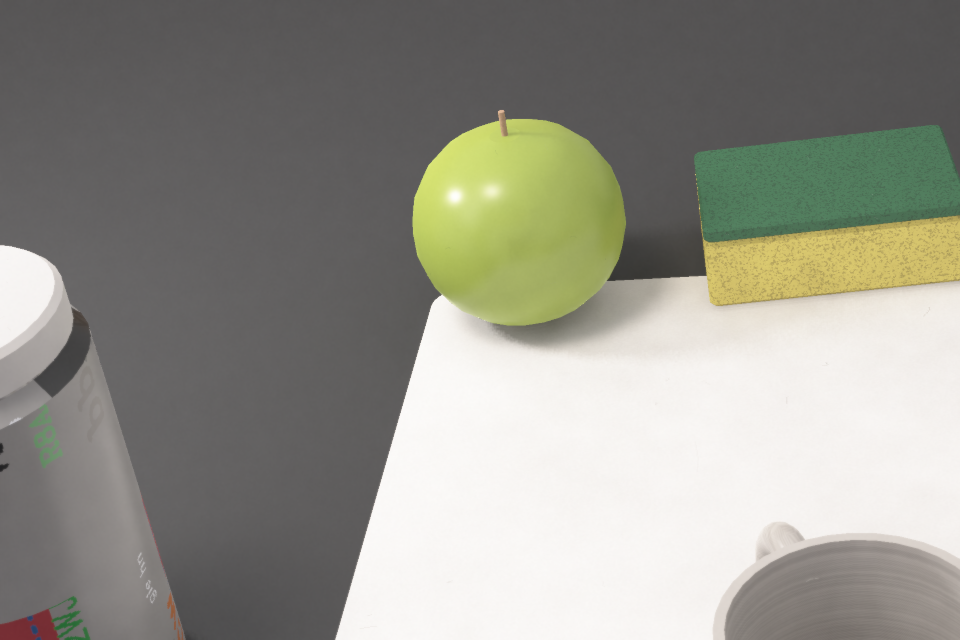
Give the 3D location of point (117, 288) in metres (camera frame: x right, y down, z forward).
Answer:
(-0.160, -0.014, 0.850)

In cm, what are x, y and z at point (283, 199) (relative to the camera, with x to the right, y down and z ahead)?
(-9.1, -5.6, 89.7)

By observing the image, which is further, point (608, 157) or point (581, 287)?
point (608, 157)

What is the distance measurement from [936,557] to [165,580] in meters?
0.25

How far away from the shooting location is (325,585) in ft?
2.16

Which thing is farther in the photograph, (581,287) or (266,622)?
(581,287)

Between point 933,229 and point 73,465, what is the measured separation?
35.2 cm

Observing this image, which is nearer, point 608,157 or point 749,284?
point 749,284

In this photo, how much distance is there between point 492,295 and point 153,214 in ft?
0.76

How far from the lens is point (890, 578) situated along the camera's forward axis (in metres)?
0.52

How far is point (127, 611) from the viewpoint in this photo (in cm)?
58.6

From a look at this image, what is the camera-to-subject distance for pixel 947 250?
743 millimetres

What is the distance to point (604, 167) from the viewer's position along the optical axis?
748 millimetres

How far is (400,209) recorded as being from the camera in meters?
0.87

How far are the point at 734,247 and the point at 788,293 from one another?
0.03 metres

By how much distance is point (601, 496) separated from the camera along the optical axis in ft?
2.21

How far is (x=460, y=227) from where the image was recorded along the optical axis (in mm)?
730
